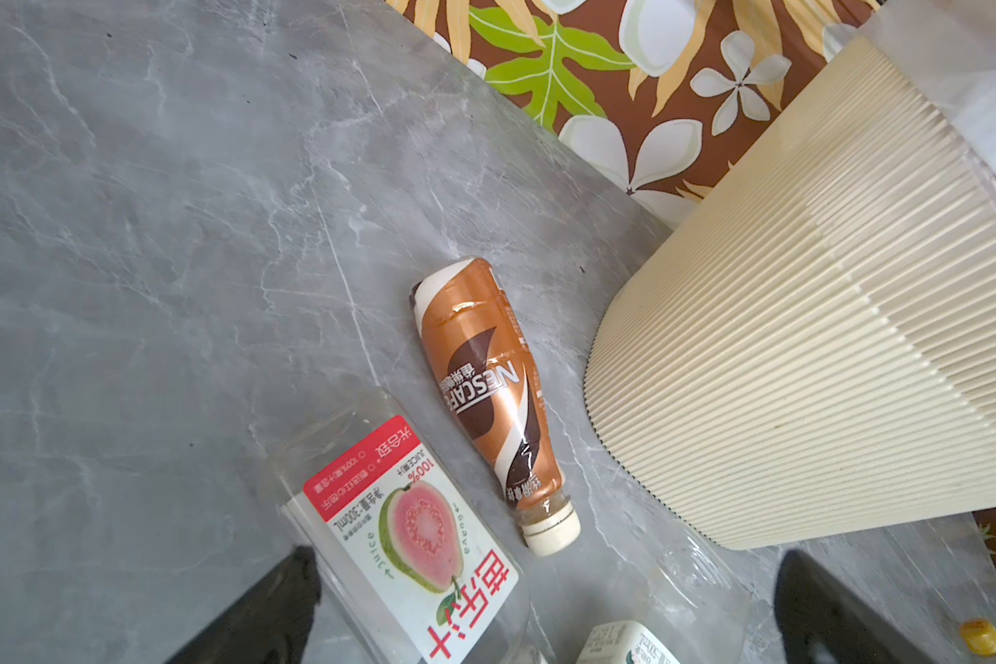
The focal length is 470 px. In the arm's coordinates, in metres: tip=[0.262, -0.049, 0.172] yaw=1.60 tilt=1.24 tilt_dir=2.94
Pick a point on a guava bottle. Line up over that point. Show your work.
Guava bottle: at (424, 579)
Where the gripper would land: (330, 658)
Gap right in the image ≈ 0.019 m
Gap up in the image ≈ 0.022 m
Image right, in the arm's axes = (cos(yaw), sin(yaw)) = (cos(1.60), sin(1.60)) = (-0.029, 1.000)
Image up, in the arm's axes = (-sin(yaw), cos(yaw)) = (-1.000, -0.029)
Move = gap right × image right + gap up × image up = 0.019 × (-0.029, 1.000) + 0.022 × (-1.000, -0.029) = (-0.023, 0.018) m
New position = tip + move = (0.262, -0.049) + (-0.023, 0.018) = (0.239, -0.031) m
Distance to move = √((-0.023)² + 0.018²) = 0.029 m
Lined up before the move (within 0.02 m)? 0.029 ≥ 0.02, so no
